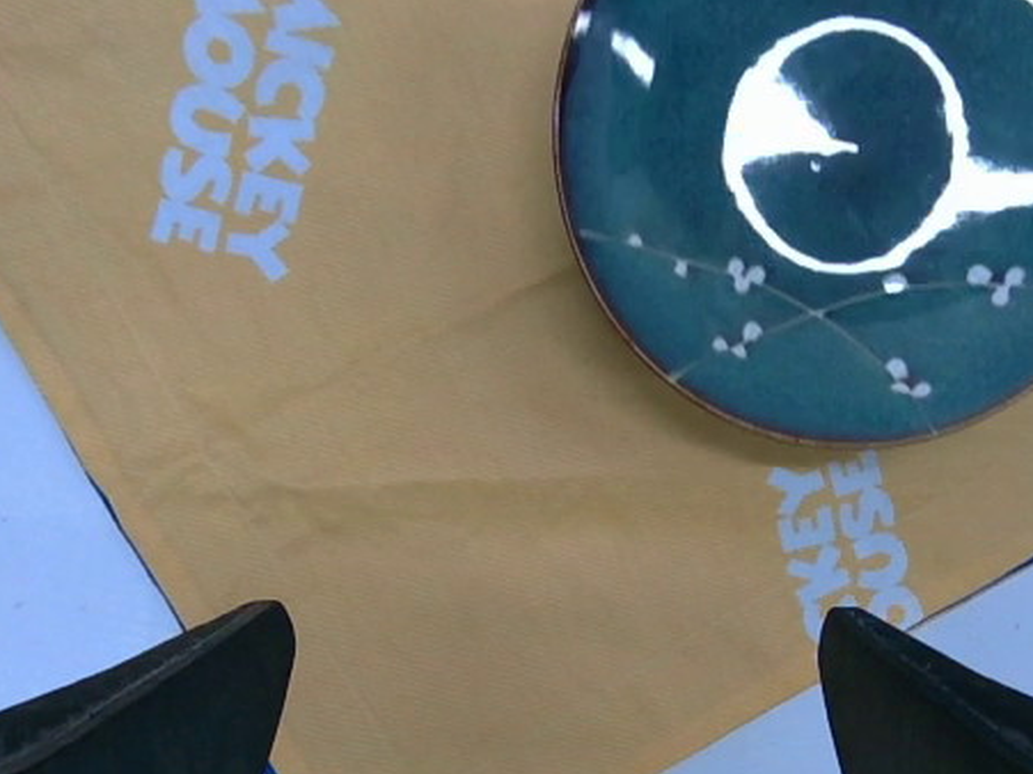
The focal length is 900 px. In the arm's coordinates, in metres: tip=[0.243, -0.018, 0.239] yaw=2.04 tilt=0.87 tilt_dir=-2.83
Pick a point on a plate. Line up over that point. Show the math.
Plate: pixel (823, 227)
Spot straight below the gripper: (477, 545)
Offset right in the image ≈ 0.123 m
Offset up in the image ≈ 0.119 m
Image right, in the arm's axes = (cos(yaw), sin(yaw)) = (cos(2.04), sin(2.04)) = (-0.452, 0.892)
Image up, in the arm's axes = (-sin(yaw), cos(yaw)) = (-0.892, -0.452)
Move = offset right * image right + offset up * image up = 0.123 * (-0.452, 0.892) + 0.119 * (-0.892, -0.452) = (-0.162, 0.056) m
Target = tip + move = (0.243, -0.018) + (-0.162, 0.056) = (0.081, 0.038) m
Distance to move = sqrt((-0.162)^2 + 0.056^2) = 0.171 m
Lined up to begin with (within 0.02 m)? 0.171 >= 0.02, so no
